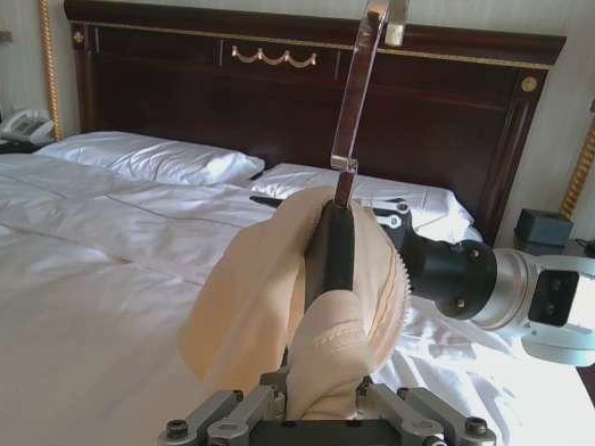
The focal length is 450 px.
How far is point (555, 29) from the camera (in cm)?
141.1
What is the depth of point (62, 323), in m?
0.70
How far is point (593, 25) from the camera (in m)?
1.38
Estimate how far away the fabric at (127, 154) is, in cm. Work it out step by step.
Real size ≈ 80.1 cm
Edges: (53, 143), (253, 175)
Size in pixels = sqrt((253 - 53)^2 + (175 - 143)^2) = 203 px
Depth = focal length * real size / size in pixels = 450 * 80.1 / 203 = 177.6 cm
